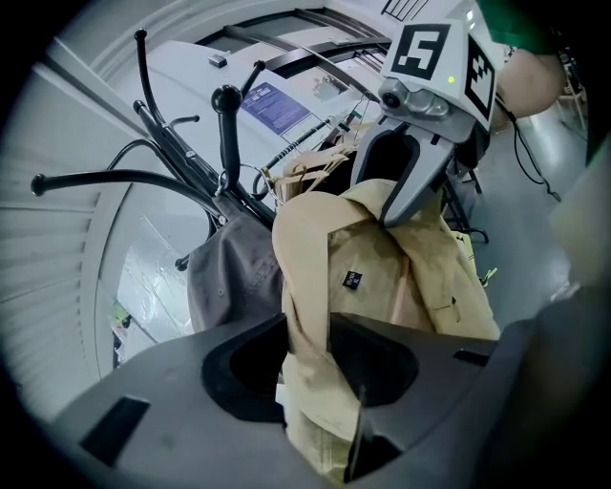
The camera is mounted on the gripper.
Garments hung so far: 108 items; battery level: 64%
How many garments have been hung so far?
So far, 108 items have been hung.

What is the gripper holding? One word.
Fabric

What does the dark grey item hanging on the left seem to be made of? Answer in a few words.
Woven fabric

In the actual world, the surface at <372, 128> is how far from the surface at <233, 195> in centimeters?
18.2 cm.

When you look at this photo, can you tell me which of the two, the cloth at <383, 276> or the surface at <233, 195>, is positioned farther away from the camera that took it?
The surface at <233, 195>.

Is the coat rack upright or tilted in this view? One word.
Tilted

Determine the distance from the cloth at <383, 276> to the surface at <198, 308>. Report lengths in centimeters.
16.3 cm.

